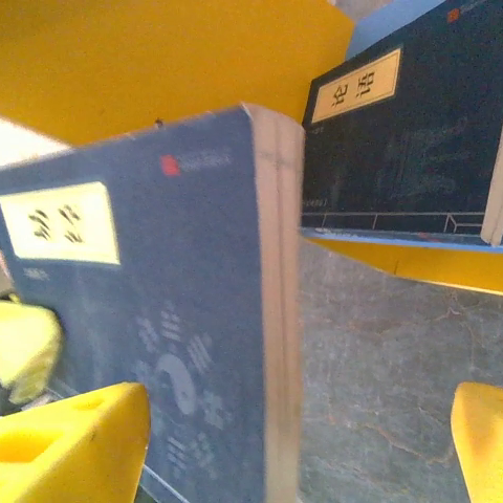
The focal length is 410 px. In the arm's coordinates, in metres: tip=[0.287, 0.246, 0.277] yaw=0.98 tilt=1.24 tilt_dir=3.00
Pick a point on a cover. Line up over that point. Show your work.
Cover: pixel (159, 335)
Spot straight below the gripper: right of the image
Gap right in the image ~ -0.059 m
Gap up in the image ~ 0.029 m
Image right, in the arm's axes = (cos(yaw), sin(yaw)) = (cos(0.98), sin(0.98)) = (0.557, 0.830)
Image up, in the arm's axes = (-sin(yaw), cos(yaw)) = (-0.830, 0.557)
Move = gap right * image right + gap up * image up = -0.059 * (0.557, 0.830) + 0.029 * (-0.830, 0.557) = (-0.057, -0.033) m
Goal = tip + move = (0.287, 0.246) + (-0.057, -0.033) = (0.230, 0.213) m
Length of the move = sqrt((-0.057)**2 + (-0.033)**2) = 0.066 m
Lined up to begin with (within 0.02 m)? 0.066 >= 0.02, so no
